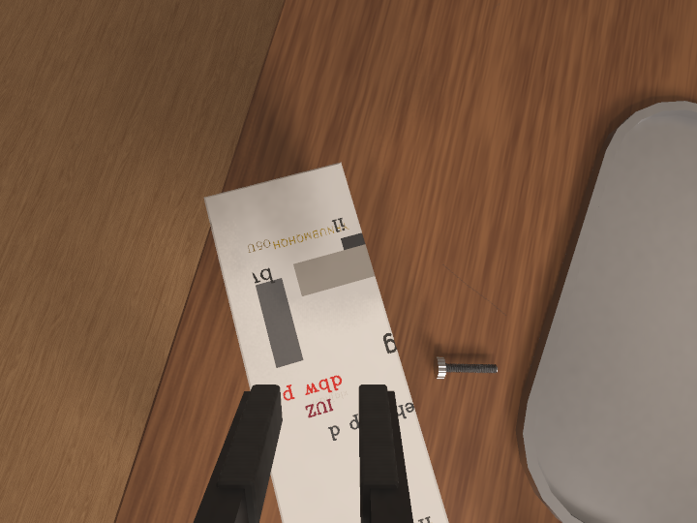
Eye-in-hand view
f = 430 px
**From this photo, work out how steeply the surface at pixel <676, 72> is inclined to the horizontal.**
0°

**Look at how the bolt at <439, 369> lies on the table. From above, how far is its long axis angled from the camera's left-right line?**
1°

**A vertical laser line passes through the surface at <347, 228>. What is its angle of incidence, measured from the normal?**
0°

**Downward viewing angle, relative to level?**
80°

